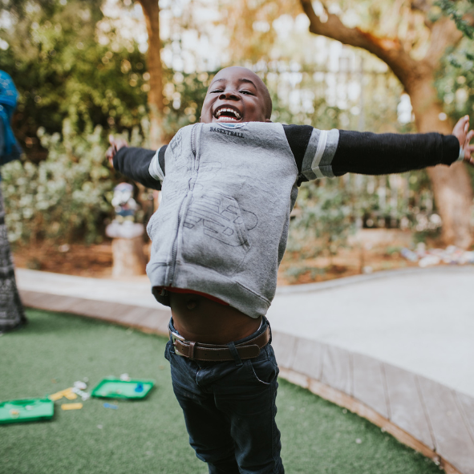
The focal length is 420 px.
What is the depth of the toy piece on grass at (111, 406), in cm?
218.6
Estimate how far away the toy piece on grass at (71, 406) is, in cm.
218.5
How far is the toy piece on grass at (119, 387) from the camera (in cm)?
231.8
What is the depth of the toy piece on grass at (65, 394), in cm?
228.9
